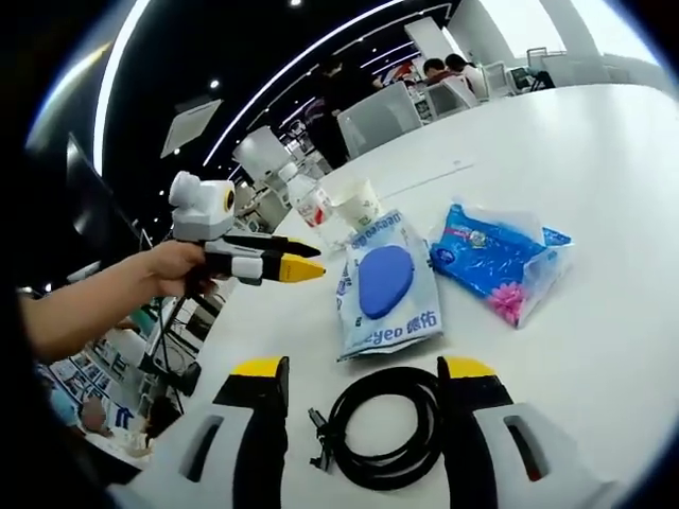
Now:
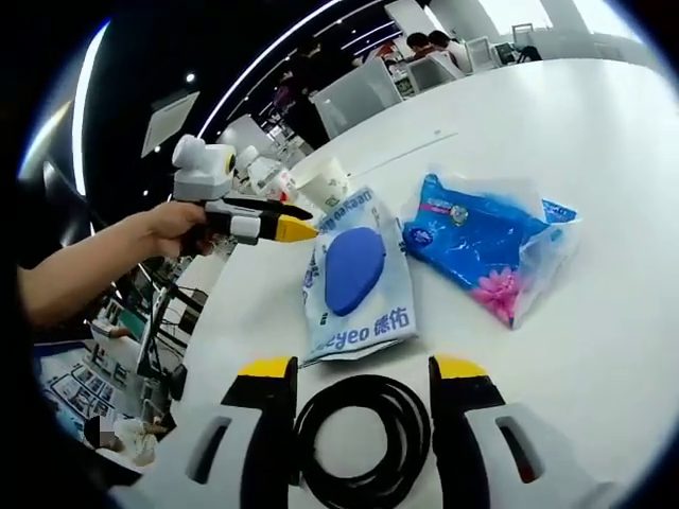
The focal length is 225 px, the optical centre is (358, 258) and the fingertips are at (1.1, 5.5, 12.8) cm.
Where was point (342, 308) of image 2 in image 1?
[376, 312]
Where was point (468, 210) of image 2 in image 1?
[485, 235]
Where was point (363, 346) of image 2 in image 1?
[397, 342]
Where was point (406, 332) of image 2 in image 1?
[434, 330]
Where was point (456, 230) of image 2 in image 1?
[475, 251]
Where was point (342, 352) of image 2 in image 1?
[379, 347]
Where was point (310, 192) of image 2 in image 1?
[344, 211]
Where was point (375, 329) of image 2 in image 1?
[407, 328]
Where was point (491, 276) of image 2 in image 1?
[501, 287]
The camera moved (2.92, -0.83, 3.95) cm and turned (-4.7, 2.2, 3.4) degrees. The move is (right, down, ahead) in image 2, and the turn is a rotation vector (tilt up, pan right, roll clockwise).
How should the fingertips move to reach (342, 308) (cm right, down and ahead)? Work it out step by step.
Same point in image 1: (376, 312)
Lens distortion: small
Without the rotation = (376, 312) rotated by (4.7, -2.2, -3.4) degrees = (370, 292)
Parallax in x = 370 - 342 = 28 px
Pixels from centre = 370 - 358 = 12 px
Depth = (focal length * move right - pixels from centre * move ahead) / parallax = (225 * 2.92 - 12 * 3.95) / 28 = (657 - 47.4) / 28 = 609.6 / 28 = 21.8 cm
Right of the camera = (x - centre x) * depth / focal length = (342 - 358) * 21.8 / 225 = -1.6 cm
Down from the camera = (y - centre y) * depth / focal length = (308 - 258) * 21.8 / 225 = 4.8 cm
Offset = (right, down, depth) - fingertips = (-1.6, 4.8, 21.8) - (1.1, 5.5, 12.8) = (-2.7, -0.7, 9.0) cm
Between the fingers? no
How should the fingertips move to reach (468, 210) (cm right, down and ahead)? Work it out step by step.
Same point in image 1: (485, 235)
Lens distortion: too large to triangulate
Depth by eye ≈ 16.3 cm
Right of the camera ≈ 8.8 cm
Down from the camera ≈ -3.9 cm
Offset = (right, down, depth) - fingertips = (8.8, -3.9, 16.3) - (1.1, 5.5, 12.8) = (7.7, -9.4, 3.5) cm
Between the fingers? no
